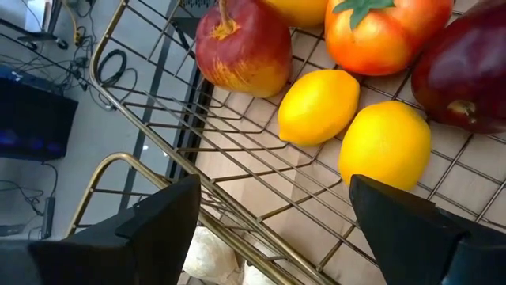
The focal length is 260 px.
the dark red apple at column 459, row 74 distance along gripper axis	2 in
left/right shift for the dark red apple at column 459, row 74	right by 4 in
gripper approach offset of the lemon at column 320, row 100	3 in
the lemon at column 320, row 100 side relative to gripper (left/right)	right
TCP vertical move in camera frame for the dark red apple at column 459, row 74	up
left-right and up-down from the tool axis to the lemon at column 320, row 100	right by 1 in / up by 1 in
